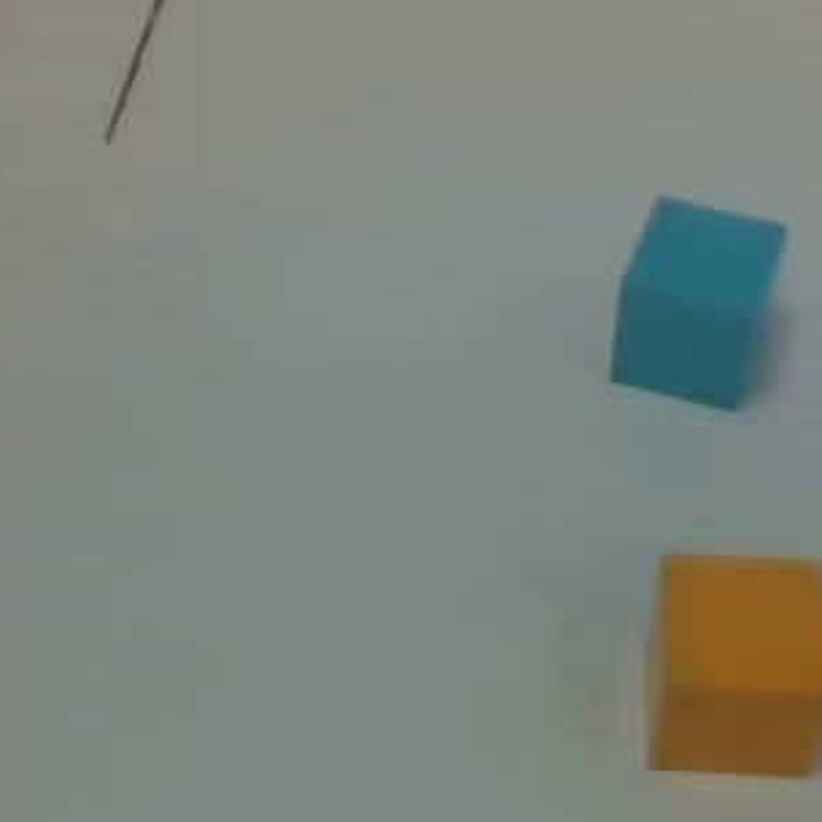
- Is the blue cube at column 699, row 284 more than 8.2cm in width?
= No
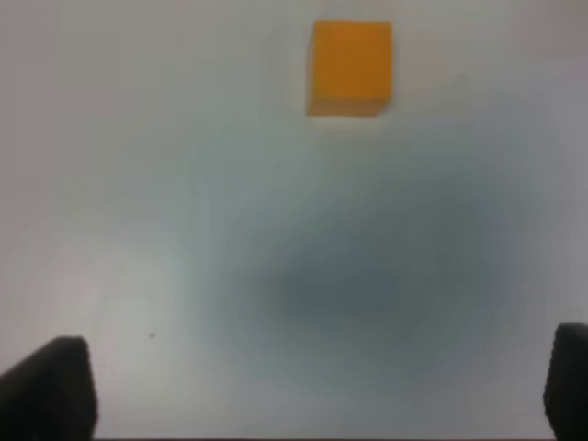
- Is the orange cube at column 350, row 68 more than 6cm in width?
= No
